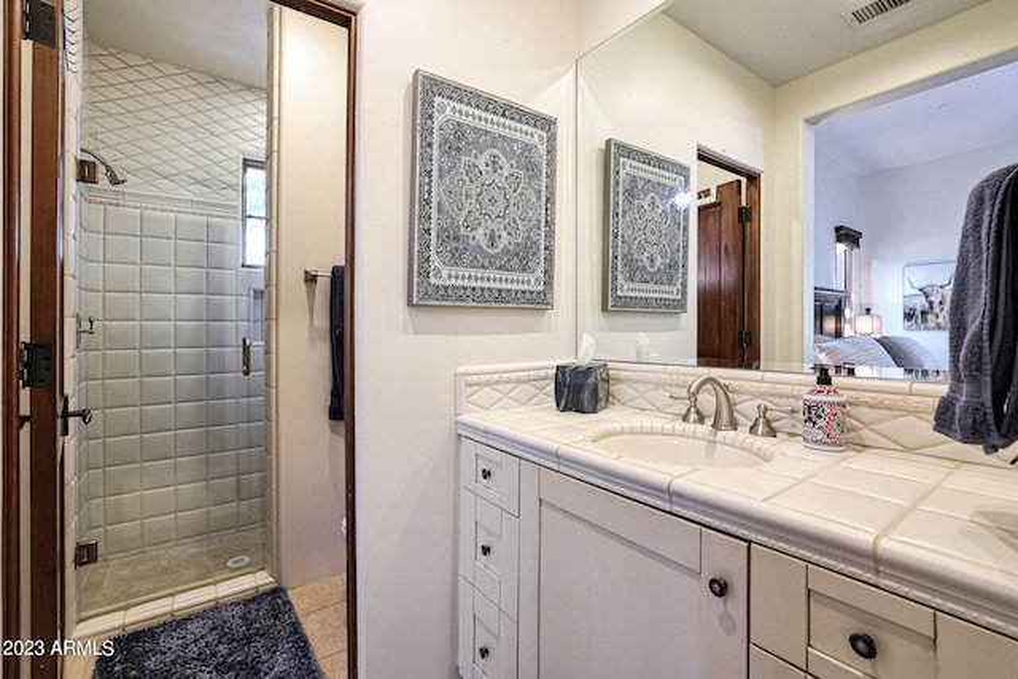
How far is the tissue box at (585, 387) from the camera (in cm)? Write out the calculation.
Edges: (554, 387), (609, 387)
True size ≈ 17.3 cm
Size in the image = 609 − 554 = 55 px
Focal length ≈ 440 px
Depth = focal length × true size / size in the image = 440 × 17.3 / 55 = 138.4 cm
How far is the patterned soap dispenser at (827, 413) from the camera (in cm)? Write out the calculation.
Edges: (824, 366), (824, 450)
True size ≈ 18.0 cm
Size in the image = 450 − 366 = 84 px
Depth = focal length × true size / size in the image = 440 × 18.0 / 84 = 94.3 cm
